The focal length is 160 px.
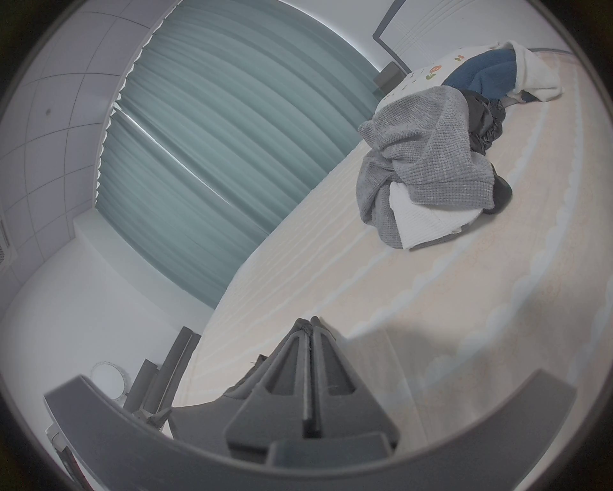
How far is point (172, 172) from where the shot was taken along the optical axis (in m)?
1.206

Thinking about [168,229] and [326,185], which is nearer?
[326,185]

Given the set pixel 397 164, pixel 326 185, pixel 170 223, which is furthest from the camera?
pixel 170 223

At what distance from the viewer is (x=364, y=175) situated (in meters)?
0.254

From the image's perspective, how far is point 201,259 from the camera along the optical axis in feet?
5.561

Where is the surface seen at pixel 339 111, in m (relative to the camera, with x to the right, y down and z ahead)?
(0.251, -1.005, 1.010)

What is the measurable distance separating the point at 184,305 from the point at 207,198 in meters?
1.588

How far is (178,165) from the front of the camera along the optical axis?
118.2cm

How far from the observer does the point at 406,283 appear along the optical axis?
0.534 feet

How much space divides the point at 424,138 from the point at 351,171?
0.494 meters

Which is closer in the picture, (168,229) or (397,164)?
(397,164)

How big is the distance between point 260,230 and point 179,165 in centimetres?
99.6

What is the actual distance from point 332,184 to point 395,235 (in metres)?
0.591

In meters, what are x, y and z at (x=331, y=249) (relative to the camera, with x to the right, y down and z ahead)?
(0.055, 0.007, 0.348)

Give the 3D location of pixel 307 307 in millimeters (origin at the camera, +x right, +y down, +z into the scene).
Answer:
(3, 110, 281)

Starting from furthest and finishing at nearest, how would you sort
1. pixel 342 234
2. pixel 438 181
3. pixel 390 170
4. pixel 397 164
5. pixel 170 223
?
1. pixel 170 223
2. pixel 342 234
3. pixel 390 170
4. pixel 397 164
5. pixel 438 181

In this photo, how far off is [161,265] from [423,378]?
8.447 ft

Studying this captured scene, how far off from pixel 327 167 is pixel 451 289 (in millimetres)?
1302

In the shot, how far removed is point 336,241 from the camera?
35.2 centimetres

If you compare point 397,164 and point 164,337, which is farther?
point 164,337

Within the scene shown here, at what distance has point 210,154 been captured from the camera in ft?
3.789

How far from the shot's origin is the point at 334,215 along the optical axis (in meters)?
0.459

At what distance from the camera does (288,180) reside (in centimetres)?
128.7
